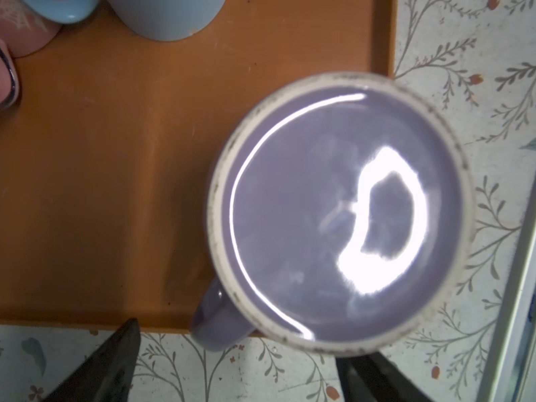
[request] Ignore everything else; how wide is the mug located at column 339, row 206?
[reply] 0.073 m
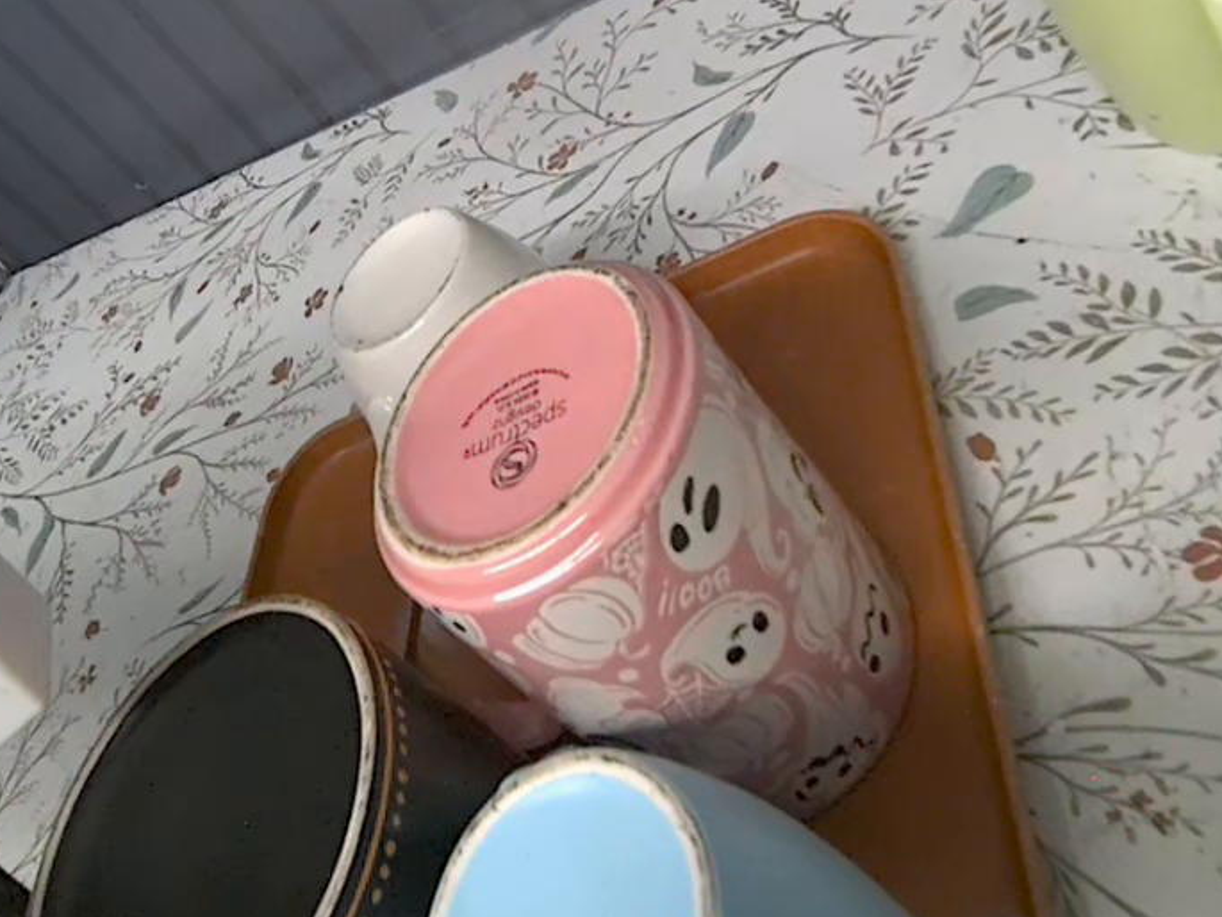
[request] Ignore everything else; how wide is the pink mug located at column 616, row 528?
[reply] 0.076 m
